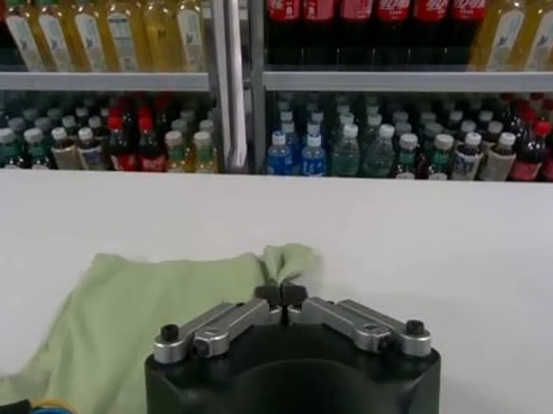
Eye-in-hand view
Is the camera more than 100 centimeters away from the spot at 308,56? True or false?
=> False
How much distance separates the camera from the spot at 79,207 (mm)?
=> 285 millimeters
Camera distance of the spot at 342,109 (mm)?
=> 947 millimeters
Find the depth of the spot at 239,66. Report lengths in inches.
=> 26.7 inches
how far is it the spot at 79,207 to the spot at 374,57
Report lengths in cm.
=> 68.5 centimeters
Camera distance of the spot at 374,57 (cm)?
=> 77.6 centimeters
